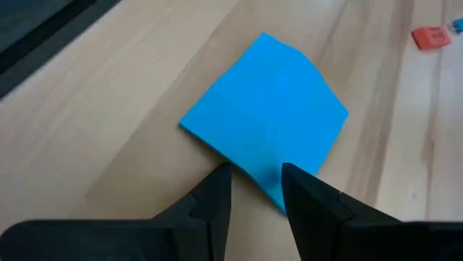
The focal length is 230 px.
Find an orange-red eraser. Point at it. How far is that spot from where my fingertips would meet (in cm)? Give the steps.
Where the fingertips would meet: pixel (255, 172), depth ~ 10.9 cm
Orange-red eraser: pixel (431, 37), depth ~ 21.9 cm
Forward = object depth - fingertip depth = 21.9 - 10.9 = 11.0 cm
Right of the fingertips ~ 17.9 cm
Down from the fingertips ~ -10.9 cm
Total distance = sqrt(forward**2 + right**2 + down**2) = sqrt(11.0**2 + 17.9**2 + (-10.9)**2) = 23.7 cm
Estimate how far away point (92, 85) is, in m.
0.103
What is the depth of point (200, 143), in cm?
11.4
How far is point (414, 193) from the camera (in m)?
0.161
